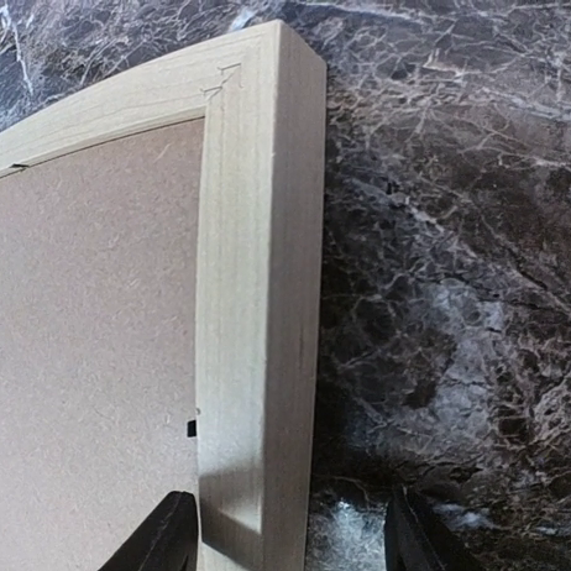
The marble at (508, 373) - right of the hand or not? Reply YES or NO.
YES.

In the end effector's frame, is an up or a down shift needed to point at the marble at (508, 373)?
Up.

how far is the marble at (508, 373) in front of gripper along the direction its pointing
0.6 centimeters.

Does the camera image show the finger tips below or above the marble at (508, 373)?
Below.

